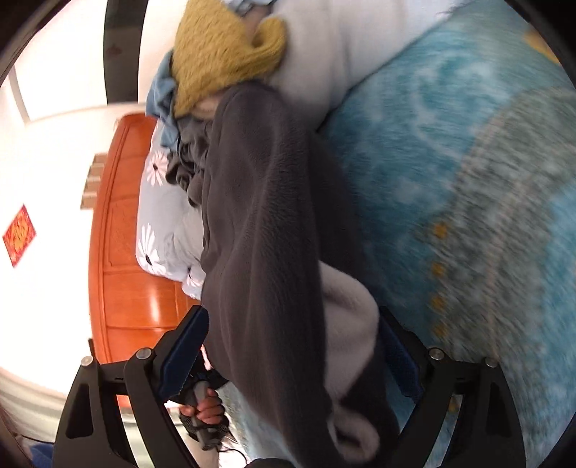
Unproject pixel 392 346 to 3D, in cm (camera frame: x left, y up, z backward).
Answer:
(-4.5, -4.3, -8.0)

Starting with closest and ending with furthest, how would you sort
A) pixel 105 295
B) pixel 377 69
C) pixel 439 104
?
pixel 439 104
pixel 377 69
pixel 105 295

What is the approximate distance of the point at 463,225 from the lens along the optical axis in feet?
0.221

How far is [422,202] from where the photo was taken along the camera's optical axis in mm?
84

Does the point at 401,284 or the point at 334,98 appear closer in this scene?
the point at 401,284

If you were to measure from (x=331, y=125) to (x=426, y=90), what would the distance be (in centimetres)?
7.6

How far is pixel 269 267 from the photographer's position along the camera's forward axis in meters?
0.078

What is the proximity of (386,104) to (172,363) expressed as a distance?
0.159 metres

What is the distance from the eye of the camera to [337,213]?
0.103 m

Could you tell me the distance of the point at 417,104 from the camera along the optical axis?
7.7cm

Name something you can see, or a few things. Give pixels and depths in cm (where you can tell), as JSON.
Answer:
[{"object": "dark grey fleece garment", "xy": [266, 223]}, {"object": "mustard yellow knit", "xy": [230, 53]}, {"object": "orange wooden headboard", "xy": [122, 230], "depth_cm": 81.6}]

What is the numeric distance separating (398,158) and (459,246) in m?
0.052

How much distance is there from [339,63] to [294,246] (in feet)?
0.363

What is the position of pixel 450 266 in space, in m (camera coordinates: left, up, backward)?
(-0.067, -0.008, -0.073)

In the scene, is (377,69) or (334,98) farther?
(334,98)

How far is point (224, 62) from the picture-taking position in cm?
9.6

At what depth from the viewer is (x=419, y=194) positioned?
85 millimetres

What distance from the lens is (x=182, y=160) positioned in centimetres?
31.3
